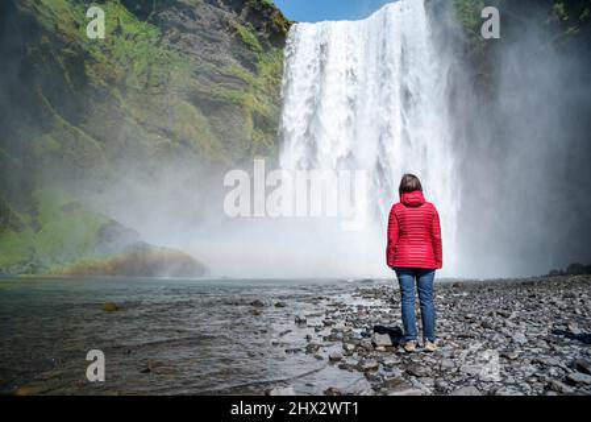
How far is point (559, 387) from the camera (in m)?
3.880
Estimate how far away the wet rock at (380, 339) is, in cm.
586.7
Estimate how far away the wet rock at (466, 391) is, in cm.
391.8
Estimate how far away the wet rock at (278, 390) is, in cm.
387.3
